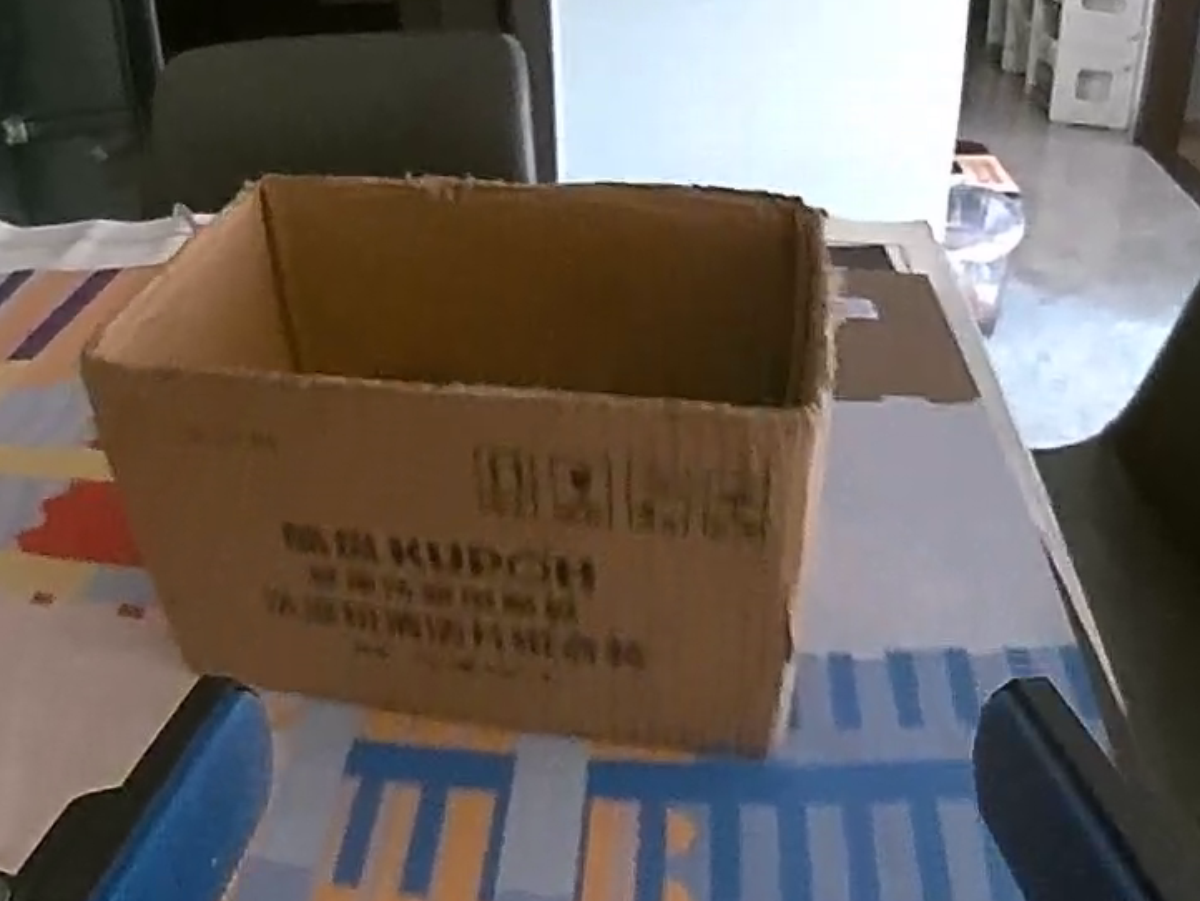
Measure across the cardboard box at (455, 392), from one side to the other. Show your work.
Physical size ≈ 19.9 cm
Edges: (428, 713), (474, 185)
Apparent size = √((474 − 428)² + (713 − 185)²) = 530 px
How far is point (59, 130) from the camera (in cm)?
167.6
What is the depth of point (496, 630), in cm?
31.6
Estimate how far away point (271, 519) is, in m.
0.305
